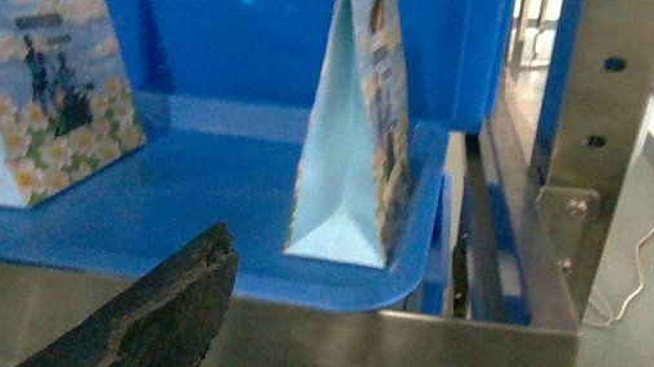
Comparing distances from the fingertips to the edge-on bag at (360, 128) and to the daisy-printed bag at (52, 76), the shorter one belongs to the edge-on bag.
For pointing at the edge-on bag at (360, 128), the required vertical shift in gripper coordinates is down.
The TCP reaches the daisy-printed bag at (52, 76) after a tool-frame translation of 244 mm to the left, 70 mm down and 225 mm forward.
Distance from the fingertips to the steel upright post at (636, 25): 227 mm.
